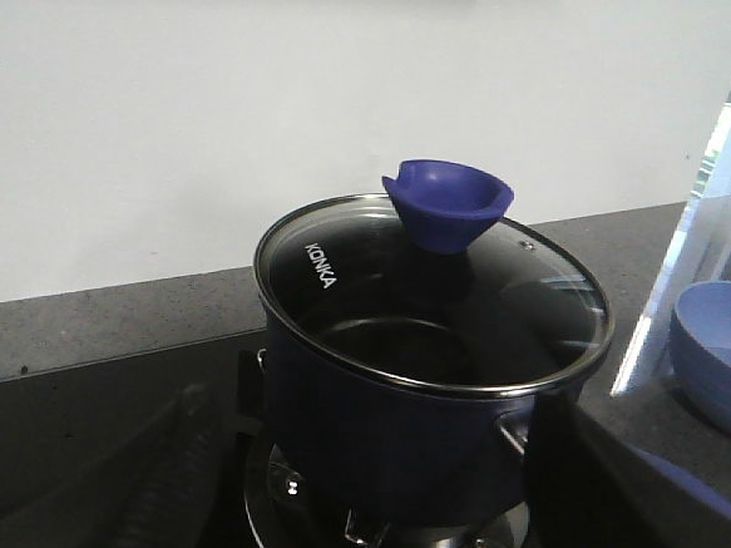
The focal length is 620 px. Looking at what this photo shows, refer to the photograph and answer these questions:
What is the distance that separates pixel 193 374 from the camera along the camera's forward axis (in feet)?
1.44

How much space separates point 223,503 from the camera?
354 mm

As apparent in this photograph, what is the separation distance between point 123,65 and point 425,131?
0.27 meters

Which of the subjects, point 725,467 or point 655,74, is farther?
point 655,74

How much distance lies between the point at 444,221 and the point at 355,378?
73mm

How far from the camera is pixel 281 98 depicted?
498 mm

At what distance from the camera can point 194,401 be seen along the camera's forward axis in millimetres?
104

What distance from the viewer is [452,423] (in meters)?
0.23

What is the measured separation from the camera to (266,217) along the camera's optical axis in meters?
0.55

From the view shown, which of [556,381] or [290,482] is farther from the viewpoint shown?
[290,482]

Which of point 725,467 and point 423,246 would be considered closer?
point 423,246

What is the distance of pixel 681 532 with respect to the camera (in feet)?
0.23

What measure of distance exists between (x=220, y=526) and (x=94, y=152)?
27.8 centimetres

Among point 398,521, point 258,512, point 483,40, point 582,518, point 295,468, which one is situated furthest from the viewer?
point 483,40

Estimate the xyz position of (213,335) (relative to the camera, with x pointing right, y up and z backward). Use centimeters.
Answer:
(-11.6, -4.7, -47.8)

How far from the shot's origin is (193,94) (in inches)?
18.32

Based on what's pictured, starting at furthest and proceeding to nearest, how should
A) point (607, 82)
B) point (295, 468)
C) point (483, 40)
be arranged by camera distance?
point (607, 82), point (483, 40), point (295, 468)

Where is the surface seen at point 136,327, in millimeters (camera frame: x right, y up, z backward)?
(-173, -40, -475)

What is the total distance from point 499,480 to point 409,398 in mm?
58

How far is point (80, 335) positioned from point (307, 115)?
244mm

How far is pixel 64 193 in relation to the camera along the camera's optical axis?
463mm

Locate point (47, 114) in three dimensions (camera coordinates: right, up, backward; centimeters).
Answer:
(-21.8, 10.9, -42.9)

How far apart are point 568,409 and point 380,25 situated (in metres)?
0.46
